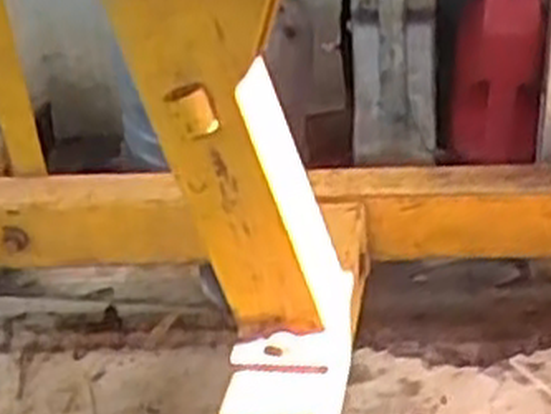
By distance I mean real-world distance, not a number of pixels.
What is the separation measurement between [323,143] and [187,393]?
0.485m

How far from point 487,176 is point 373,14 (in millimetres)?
208

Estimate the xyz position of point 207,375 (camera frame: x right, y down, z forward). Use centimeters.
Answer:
(-6.6, 16.3, 101.7)

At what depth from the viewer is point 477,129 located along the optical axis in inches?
44.66

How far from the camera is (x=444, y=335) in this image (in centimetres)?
103.8

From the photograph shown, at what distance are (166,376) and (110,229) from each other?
15.5 cm

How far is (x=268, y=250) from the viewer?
76.8cm

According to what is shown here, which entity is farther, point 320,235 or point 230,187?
point 320,235

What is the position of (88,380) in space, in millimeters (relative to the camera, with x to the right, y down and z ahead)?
(-185, 171, 1041)

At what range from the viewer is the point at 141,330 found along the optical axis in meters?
1.113

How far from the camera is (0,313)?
1.121 metres

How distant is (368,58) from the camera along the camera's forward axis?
109.2cm

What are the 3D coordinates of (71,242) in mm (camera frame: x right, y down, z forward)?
(-198, 35, 1032)

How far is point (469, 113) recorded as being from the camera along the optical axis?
3.703 ft

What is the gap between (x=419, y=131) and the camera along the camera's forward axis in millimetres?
1164

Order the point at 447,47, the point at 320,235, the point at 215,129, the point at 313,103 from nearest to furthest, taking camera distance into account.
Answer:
the point at 215,129 → the point at 320,235 → the point at 447,47 → the point at 313,103

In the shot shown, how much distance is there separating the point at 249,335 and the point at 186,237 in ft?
0.923

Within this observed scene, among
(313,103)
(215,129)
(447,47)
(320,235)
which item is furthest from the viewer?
(313,103)

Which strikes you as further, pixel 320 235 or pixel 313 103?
pixel 313 103

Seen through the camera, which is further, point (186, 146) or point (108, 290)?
point (108, 290)

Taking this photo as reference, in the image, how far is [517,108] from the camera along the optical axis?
3.687 feet

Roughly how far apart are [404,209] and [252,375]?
27.9 centimetres

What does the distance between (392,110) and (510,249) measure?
0.751 feet
